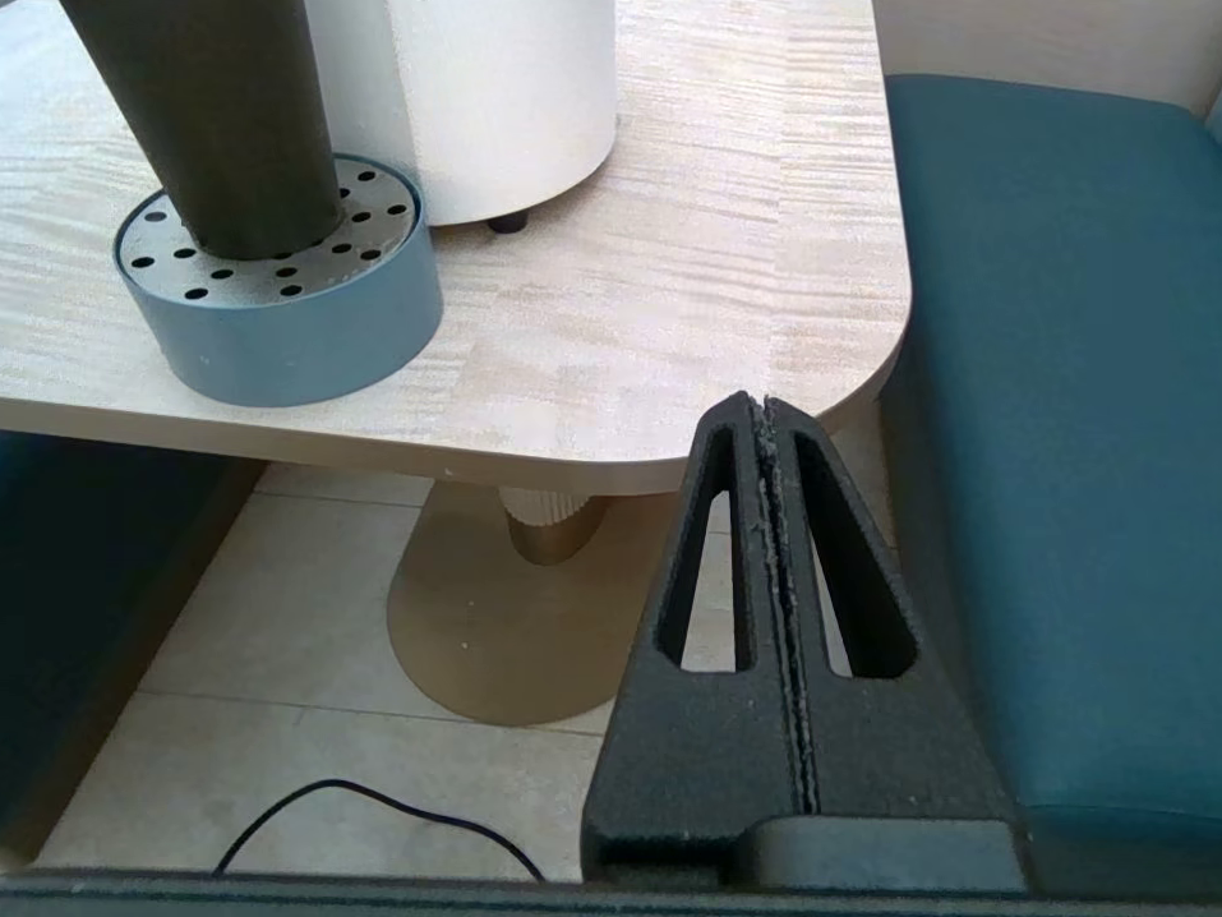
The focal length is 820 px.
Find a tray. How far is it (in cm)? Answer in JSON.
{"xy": [282, 322], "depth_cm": 30.3}
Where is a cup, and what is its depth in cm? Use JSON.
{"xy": [207, 114], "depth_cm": 27.7}
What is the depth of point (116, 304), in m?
0.379
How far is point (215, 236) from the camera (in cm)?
31.4
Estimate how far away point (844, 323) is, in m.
0.380
